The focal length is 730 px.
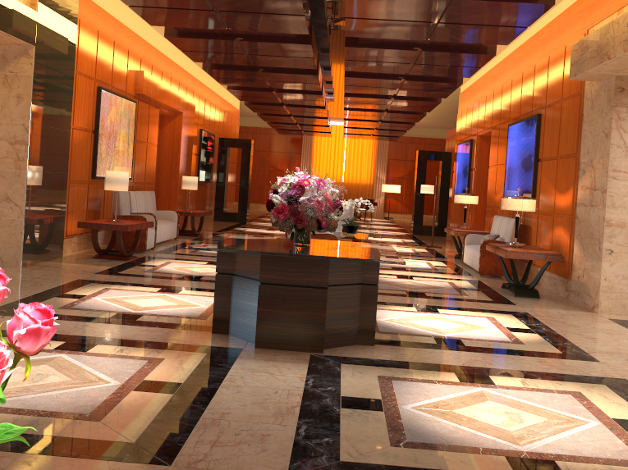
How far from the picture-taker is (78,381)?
436 cm

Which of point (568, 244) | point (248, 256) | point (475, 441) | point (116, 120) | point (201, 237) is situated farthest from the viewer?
point (201, 237)

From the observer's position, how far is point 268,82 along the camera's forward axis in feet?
48.6

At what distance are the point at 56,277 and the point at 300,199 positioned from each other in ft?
12.7

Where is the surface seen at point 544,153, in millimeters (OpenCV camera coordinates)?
(3432, -1212, 10827)

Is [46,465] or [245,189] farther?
[245,189]

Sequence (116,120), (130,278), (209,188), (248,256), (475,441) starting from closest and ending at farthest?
(475,441), (248,256), (130,278), (116,120), (209,188)

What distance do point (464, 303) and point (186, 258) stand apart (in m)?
4.55

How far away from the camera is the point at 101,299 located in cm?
713

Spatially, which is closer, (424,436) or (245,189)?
(424,436)

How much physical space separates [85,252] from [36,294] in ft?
13.4

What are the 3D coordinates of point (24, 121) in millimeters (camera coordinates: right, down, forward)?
(-3580, -1398, 8867)

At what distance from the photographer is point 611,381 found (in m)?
5.27

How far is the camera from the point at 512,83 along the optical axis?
13.2m

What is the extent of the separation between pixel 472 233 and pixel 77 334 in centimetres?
884

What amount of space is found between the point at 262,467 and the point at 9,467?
3.47 ft

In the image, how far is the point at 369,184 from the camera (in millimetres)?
32885

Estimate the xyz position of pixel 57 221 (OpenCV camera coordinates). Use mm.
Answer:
(-3540, -193, 9975)

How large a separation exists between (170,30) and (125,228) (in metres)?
2.97

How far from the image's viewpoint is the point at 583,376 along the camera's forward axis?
17.7ft

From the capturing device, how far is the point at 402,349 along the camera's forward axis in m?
5.83

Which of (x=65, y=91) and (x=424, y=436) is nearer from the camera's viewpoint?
(x=424, y=436)

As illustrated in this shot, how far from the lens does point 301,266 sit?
5.47 meters
